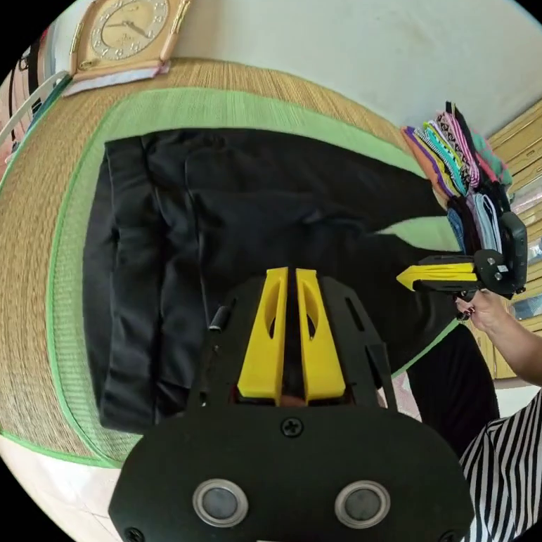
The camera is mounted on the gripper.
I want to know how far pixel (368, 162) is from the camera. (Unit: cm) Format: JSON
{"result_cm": 46.0}
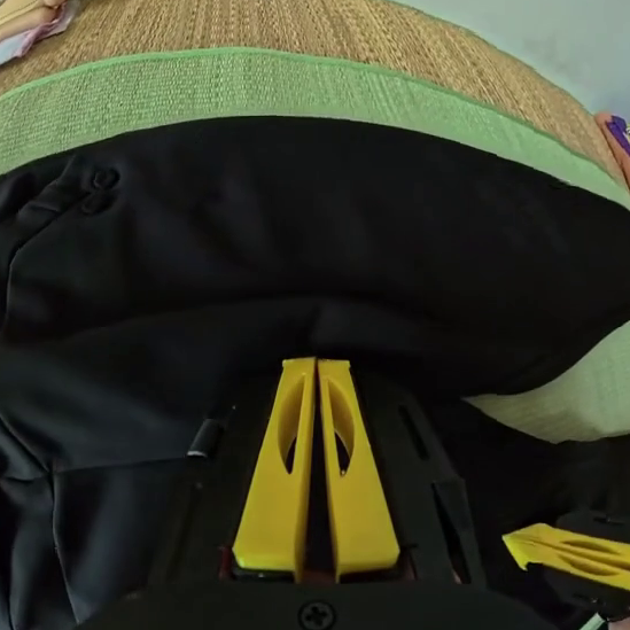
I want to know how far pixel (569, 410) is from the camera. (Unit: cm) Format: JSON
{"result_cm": 23.5}
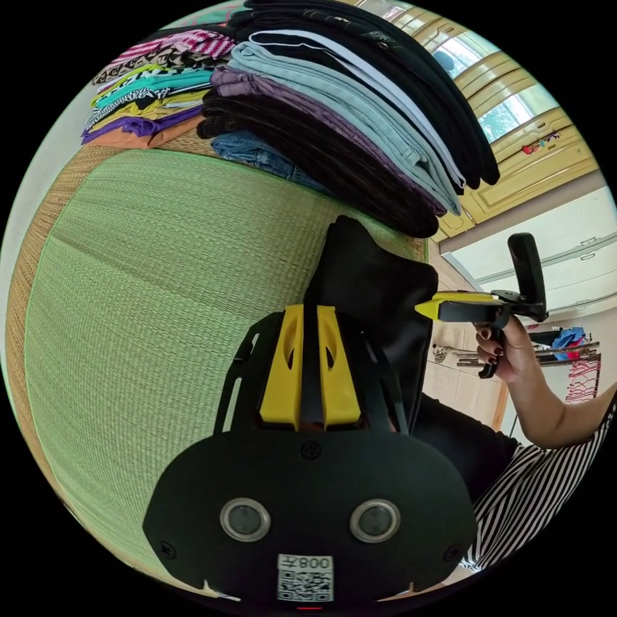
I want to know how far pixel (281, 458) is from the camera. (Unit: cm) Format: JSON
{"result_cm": 4.4}
